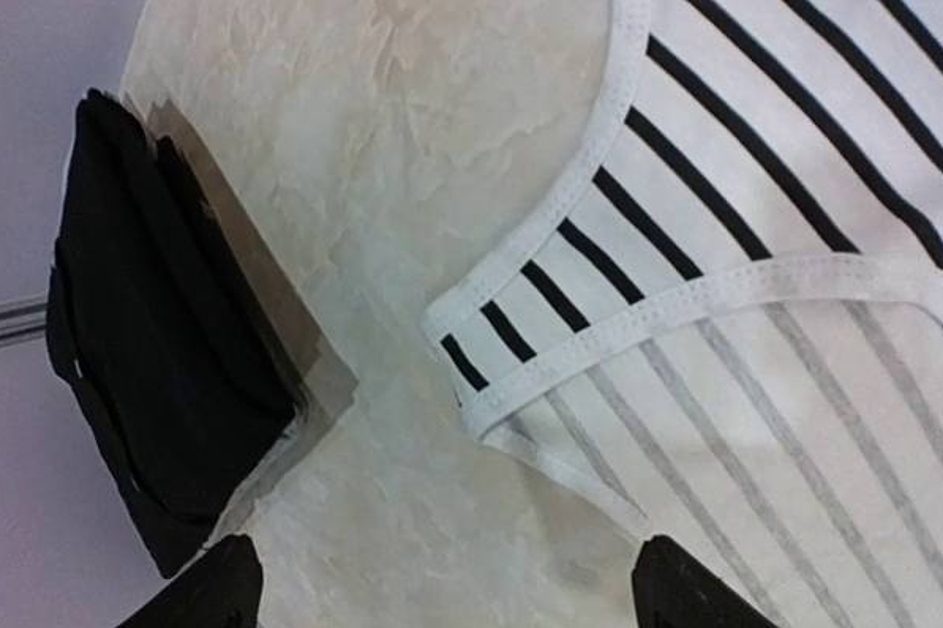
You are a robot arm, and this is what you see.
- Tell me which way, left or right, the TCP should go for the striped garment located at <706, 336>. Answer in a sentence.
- With respect to the fingers, the striped garment located at <706, 336> is located on the right.
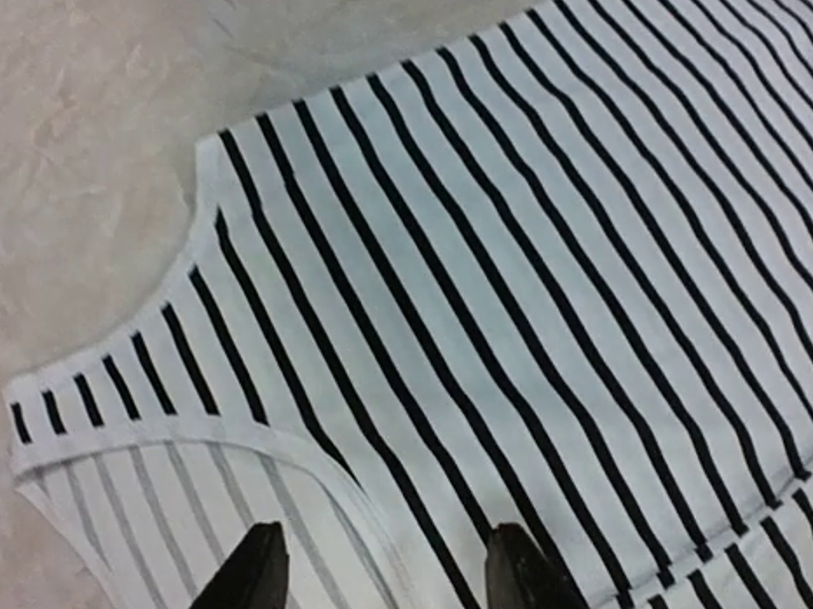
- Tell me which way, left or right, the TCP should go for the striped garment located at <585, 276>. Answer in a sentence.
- With respect to the fingers, the striped garment located at <585, 276> is located on the right.
